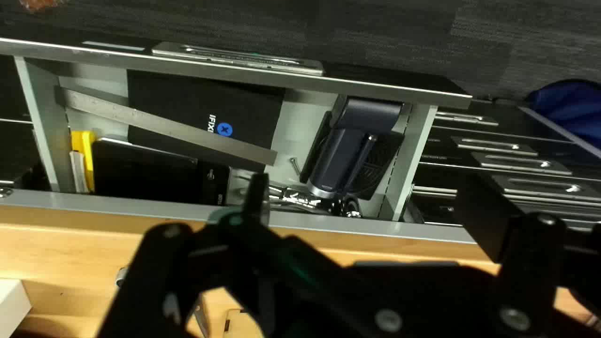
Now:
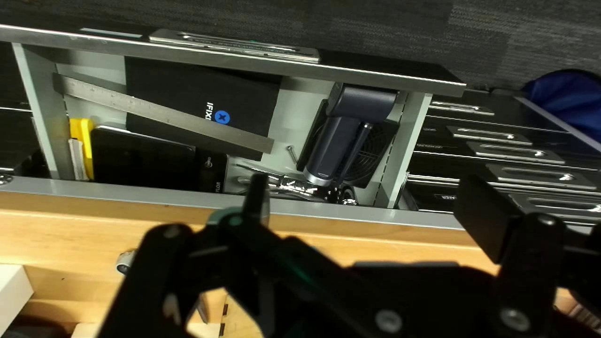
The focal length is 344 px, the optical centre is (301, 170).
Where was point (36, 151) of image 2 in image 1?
[37, 164]
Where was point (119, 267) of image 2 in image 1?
[118, 282]
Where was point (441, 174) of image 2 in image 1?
[446, 185]
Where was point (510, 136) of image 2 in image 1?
[515, 146]
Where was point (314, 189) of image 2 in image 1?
[318, 201]
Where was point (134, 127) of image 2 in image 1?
[135, 140]
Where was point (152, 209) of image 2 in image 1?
[153, 222]
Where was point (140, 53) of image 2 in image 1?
[143, 66]
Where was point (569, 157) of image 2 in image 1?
[576, 168]
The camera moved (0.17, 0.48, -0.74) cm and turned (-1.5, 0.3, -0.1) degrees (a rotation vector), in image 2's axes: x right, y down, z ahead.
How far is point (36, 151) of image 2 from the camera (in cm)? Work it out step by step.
Match in image 1: (37, 164)
Lens distortion: small
With the camera's turn undone = (37, 164) rotated by (1.5, -0.3, 0.1) degrees = (34, 154)
Parallax in y = 154 - 151 = 3 px, too small to triangulate
Estimated depth ≈ 54.1 cm
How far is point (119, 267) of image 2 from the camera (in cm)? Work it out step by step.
Match in image 1: (118, 282)
Lens distortion: small
With the camera's turn undone = (118, 282) rotated by (1.5, -0.3, 0.1) degrees = (117, 272)
Parallax in y = 272 - 267 = 5 px, too small to triangulate
Estimated depth ≈ 47.0 cm
